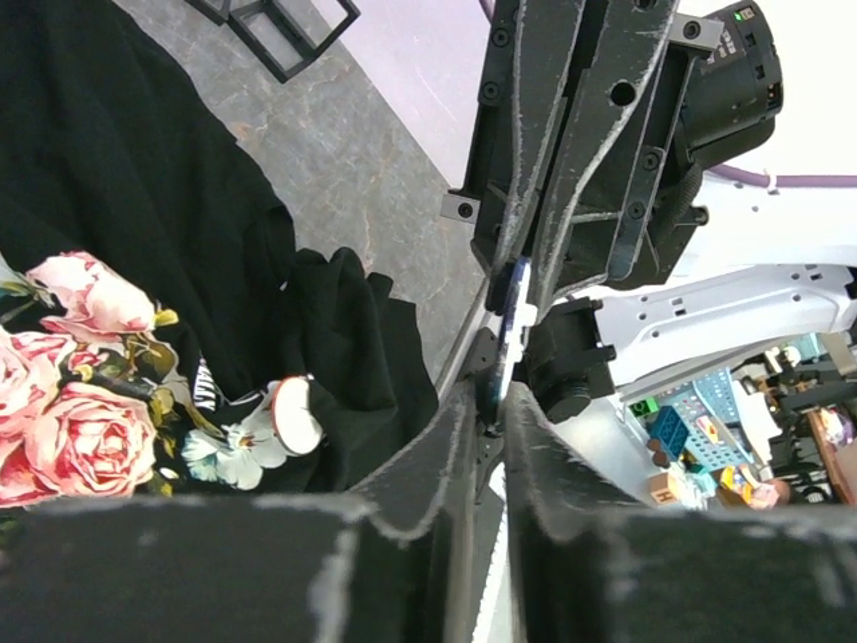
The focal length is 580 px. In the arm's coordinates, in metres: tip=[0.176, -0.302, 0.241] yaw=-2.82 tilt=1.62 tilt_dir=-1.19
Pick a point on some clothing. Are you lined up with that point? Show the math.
Clothing: at (127, 302)
Going straight down, the gripper lands at: (100, 597)
Gap right in the picture: about -0.058 m, ignoring height (the point only appears right of the landing spot because of the viewpoint)
Gap up in the picture: about 0.114 m
Picture right, in the arm's axes = (cos(yaw), sin(yaw)) = (cos(-2.82), sin(-2.82)) = (-0.949, -0.316)
Picture up, in the arm's axes = (-sin(yaw), cos(yaw)) = (0.316, -0.949)
Move = gap right * picture right + gap up * picture up = -0.058 * (-0.949, -0.316) + 0.114 * (0.316, -0.949) = (0.091, -0.090) m
New position = tip + move = (0.176, -0.302) + (0.091, -0.090) = (0.267, -0.392) m
Distance to move = sqrt(0.091^2 + (-0.090)^2) = 0.128 m
Lined up (within 0.02 m)? 0.128 >= 0.02, so no
